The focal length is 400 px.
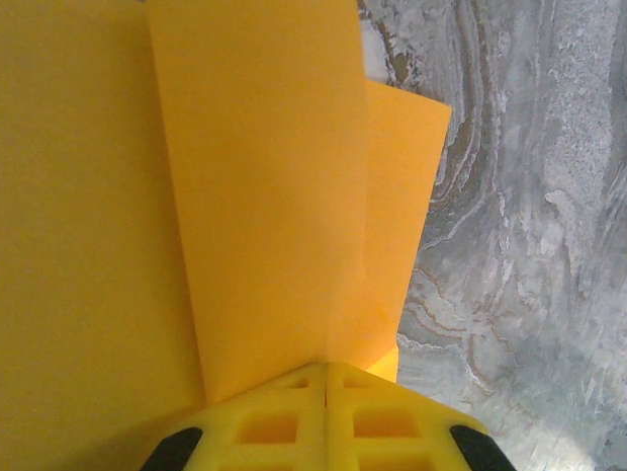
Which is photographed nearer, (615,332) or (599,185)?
(599,185)

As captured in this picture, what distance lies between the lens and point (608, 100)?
16.3cm

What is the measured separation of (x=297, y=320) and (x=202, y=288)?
0.077ft

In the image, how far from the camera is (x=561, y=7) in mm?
117

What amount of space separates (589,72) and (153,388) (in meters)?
0.171

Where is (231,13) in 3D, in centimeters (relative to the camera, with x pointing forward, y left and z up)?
(5.6, 1.2, 3.2)

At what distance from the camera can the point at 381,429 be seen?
0.072 metres

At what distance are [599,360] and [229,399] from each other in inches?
13.65

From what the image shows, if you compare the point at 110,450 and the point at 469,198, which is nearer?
the point at 110,450

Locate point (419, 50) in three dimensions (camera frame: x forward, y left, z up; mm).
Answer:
(84, -23, 39)

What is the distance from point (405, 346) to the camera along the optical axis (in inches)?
4.51

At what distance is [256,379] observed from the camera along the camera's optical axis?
0.260 feet

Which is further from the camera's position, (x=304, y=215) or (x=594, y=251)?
(x=594, y=251)

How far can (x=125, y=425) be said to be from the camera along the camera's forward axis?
2.57 inches

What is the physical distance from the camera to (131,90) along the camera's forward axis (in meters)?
0.052

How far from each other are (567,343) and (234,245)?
243mm

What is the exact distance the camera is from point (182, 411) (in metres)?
0.072

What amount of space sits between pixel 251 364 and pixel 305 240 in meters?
0.026

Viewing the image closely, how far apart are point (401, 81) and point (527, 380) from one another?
0.602 feet

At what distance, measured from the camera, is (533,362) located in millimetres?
199

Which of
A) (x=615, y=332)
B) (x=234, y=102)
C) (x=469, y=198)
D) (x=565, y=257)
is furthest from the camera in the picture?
(x=615, y=332)

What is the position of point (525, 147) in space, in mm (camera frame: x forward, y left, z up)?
(127, -69, 29)

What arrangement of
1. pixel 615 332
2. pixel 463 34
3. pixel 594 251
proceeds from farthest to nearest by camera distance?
pixel 615 332
pixel 594 251
pixel 463 34
